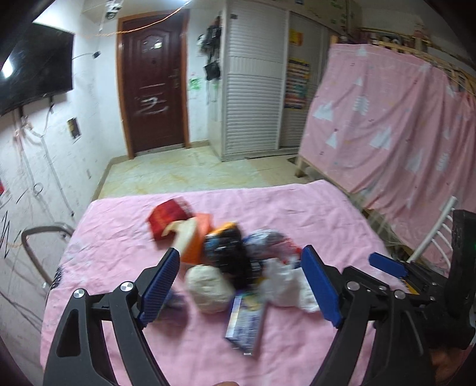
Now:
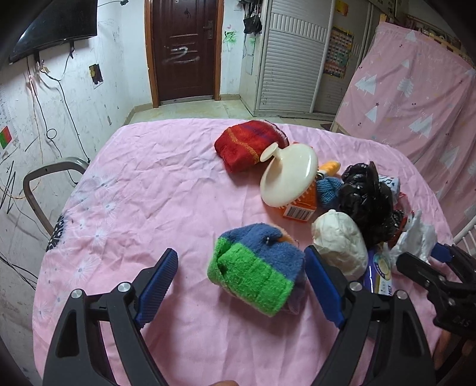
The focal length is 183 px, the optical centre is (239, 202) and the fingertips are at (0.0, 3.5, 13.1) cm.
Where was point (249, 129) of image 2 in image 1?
[166, 208]
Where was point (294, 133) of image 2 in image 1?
[210, 199]
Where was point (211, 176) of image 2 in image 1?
[144, 244]
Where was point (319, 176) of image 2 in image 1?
[206, 239]
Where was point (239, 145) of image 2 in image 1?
[158, 222]
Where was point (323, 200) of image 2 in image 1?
[208, 256]
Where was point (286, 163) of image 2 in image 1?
[181, 233]
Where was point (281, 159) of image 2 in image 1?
[179, 230]
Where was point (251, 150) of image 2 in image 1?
[163, 226]
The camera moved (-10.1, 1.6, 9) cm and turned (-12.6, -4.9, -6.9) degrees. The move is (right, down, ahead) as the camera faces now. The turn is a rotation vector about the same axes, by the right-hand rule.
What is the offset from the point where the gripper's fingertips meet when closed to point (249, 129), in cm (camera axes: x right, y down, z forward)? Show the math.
In image 1: (166, 208)
Lens distortion: too large to triangulate
Estimated depth ≈ 19.1 cm
Right of the camera ≈ 1.2 cm
Down from the camera ≈ -8.0 cm
From the fingertips = (right, down, depth) − fingertips = (1.2, -8.0, 19.1) − (0.0, 3.5, 13.1) = (1.2, -11.5, 6.0) cm
Would the fingertips close on that exact spot? no
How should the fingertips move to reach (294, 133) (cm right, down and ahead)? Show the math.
In image 1: (210, 199)
Lens distortion: too large to triangulate
Estimated depth ≈ 24.5 cm
Right of the camera ≈ 8.0 cm
Down from the camera ≈ -10.1 cm
From the fingertips = (right, down, depth) − fingertips = (8.0, -10.1, 24.5) − (0.0, 3.5, 13.1) = (8.0, -13.6, 11.4) cm
Would the fingertips close on that exact spot? no
